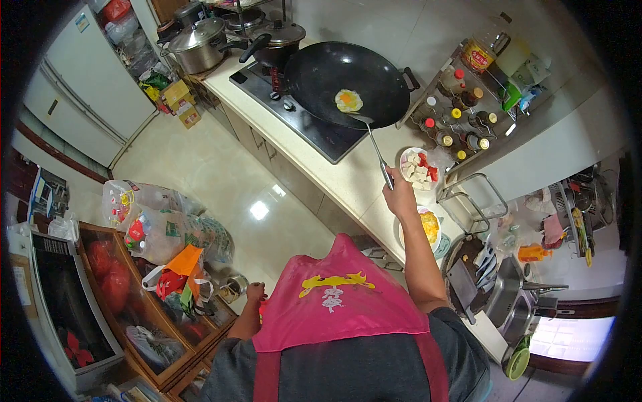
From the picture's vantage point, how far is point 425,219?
710 millimetres

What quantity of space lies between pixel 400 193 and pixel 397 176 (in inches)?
1.68

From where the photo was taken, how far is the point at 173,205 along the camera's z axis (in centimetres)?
113.0

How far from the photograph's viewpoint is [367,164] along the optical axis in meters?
0.763

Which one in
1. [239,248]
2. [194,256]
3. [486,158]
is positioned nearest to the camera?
[486,158]

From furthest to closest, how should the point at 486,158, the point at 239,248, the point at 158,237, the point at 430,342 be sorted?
1. the point at 239,248
2. the point at 158,237
3. the point at 486,158
4. the point at 430,342

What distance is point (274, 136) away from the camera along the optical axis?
761 mm

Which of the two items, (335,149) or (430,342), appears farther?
(335,149)

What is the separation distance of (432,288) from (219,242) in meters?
1.263

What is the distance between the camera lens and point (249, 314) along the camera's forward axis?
545 millimetres

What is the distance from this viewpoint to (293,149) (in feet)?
2.474

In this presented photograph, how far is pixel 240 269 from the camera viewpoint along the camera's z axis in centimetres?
141.2

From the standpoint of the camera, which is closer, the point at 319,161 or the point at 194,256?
the point at 319,161

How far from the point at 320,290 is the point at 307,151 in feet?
1.748

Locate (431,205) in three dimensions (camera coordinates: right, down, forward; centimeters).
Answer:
(45.8, 0.0, 76.9)

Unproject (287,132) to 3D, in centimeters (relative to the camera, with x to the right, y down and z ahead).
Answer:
(-13.3, -28.1, 76.4)

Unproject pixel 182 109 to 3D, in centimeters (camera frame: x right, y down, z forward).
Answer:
(-123.5, -85.1, 137.6)

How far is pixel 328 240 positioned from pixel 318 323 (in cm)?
123.1

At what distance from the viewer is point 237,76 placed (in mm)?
833

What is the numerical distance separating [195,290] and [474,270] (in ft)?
4.095

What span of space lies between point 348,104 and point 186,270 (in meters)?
1.006

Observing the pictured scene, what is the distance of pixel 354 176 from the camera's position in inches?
29.43

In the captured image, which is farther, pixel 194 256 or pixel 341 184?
pixel 194 256
